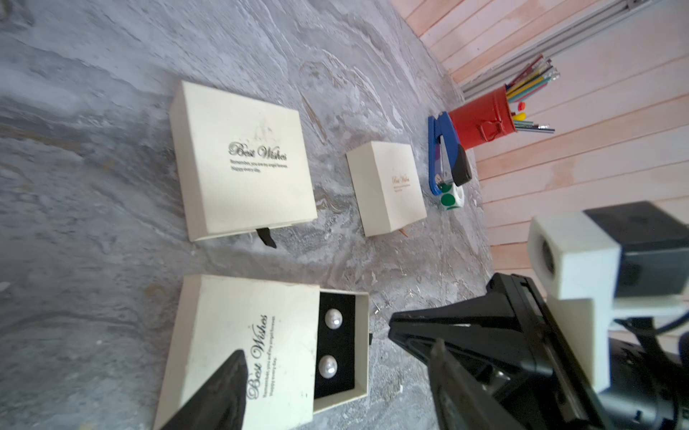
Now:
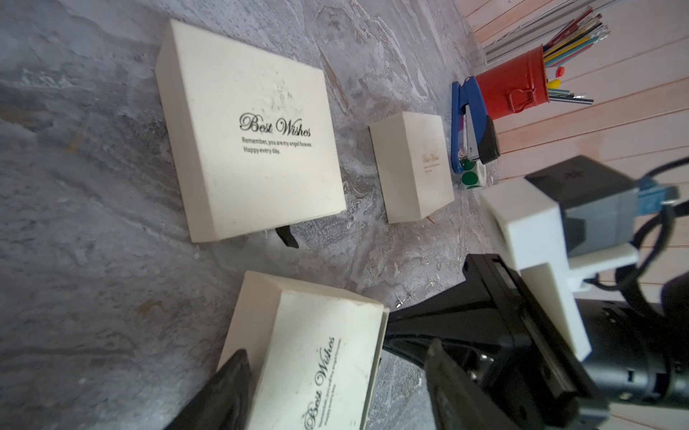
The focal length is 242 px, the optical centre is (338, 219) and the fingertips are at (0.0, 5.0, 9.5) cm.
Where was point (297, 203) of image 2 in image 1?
[273, 210]
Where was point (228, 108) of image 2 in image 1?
[220, 138]
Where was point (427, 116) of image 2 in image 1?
[397, 144]
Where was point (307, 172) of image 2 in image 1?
[283, 187]
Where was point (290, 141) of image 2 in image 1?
[269, 163]
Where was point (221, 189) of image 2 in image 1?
[212, 196]
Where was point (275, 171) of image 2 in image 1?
[256, 185]
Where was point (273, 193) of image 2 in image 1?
[254, 201]
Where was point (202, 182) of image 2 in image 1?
[199, 191]
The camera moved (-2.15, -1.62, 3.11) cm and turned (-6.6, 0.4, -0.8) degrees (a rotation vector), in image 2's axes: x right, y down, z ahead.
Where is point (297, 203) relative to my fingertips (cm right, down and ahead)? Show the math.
In image 1: (273, 210)
Lens distortion: small
With the camera's turn undone = (273, 210) rotated by (6.6, -0.4, 0.8) degrees = (271, 181)
Parallax in x = 271 - 297 = -26 px
Pixels from centre = 271 - 338 = -67 px
Depth = (focal length * move right - pixels from centre * move ahead) / parallax = (242 * (-2.15) - (-67) * 3.11) / (-26) = (-520.3 - (-208.37)) / (-26) = -311.93 / (-26) = 12.0 cm
Right of the camera = (x - centre x) * depth / focal length = (297 - 338) * 12.0 / 242 = -2.0 cm
Down from the camera = (y - centre y) * depth / focal length = (203 - 219) * 12.0 / 242 = -0.8 cm
Offset = (right, down, depth) - fingertips = (-2.0, -0.8, 12.0) - (0.0, 5.0, 9.5) = (-2.0, -5.8, 2.5) cm
Between the fingers? no
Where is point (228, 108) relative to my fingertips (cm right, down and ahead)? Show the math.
In image 1: (220, 138)
Lens distortion: small
With the camera's turn undone = (220, 138) rotated by (6.6, -0.4, 0.8) degrees = (214, 103)
Parallax in x = 214 - 228 = -14 px
Pixels from centre = 214 - 338 = -124 px
Depth = (focal length * move right - pixels from centre * move ahead) / parallax = (242 * (-2.15) - (-124) * 3.11) / (-14) = (-520.3 - (-385.64)) / (-14) = -134.66 / (-14) = 9.6 cm
Right of the camera ~ -4.3 cm
Down from the camera ~ -4.2 cm
Offset = (right, down, depth) - fingertips = (-4.3, -4.2, 9.6) - (0.0, 5.0, 9.5) = (-4.3, -9.2, 0.1) cm
Between the fingers? no
